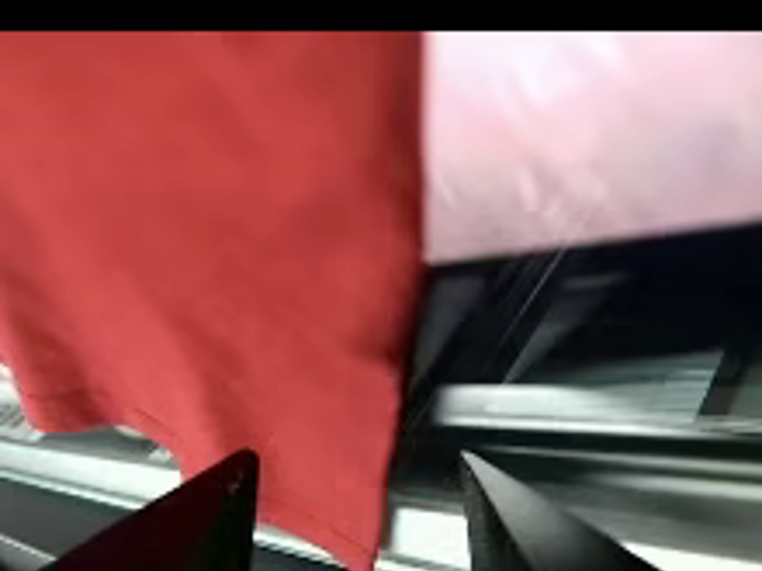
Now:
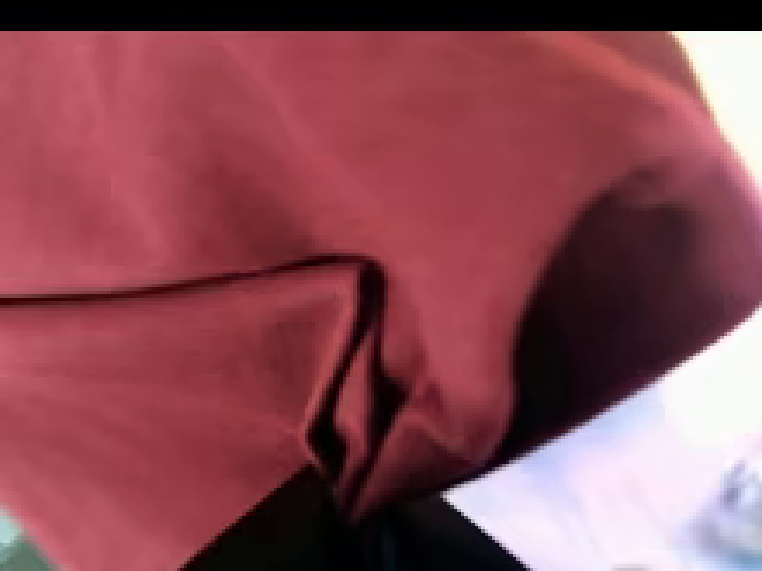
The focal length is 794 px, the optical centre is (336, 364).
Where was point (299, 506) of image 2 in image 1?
on the gripper
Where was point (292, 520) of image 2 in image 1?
on the gripper
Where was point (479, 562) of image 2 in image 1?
on the gripper
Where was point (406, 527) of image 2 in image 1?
on the gripper
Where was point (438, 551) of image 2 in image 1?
on the gripper
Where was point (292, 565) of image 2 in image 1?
on the gripper
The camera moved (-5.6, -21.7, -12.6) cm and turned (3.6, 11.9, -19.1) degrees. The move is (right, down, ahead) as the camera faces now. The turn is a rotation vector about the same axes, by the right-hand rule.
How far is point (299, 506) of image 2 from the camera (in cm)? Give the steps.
In image 1: it moves with the camera, so can't triangulate
Depth by eye ~ 13.2 cm
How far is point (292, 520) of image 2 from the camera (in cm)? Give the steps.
In image 1: it moves with the camera, so can't triangulate
Depth by eye ~ 12.6 cm
